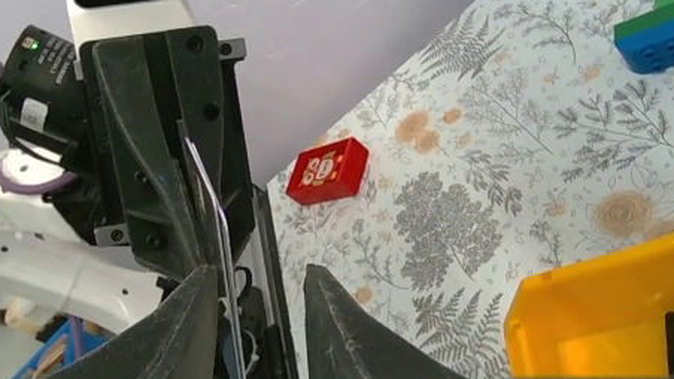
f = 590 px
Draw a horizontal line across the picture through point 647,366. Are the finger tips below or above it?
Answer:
above
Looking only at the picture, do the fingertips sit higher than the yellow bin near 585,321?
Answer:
yes
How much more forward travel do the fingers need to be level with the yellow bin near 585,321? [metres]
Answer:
approx. 0.115 metres
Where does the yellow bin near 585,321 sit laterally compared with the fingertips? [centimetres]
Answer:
right by 22.1 centimetres
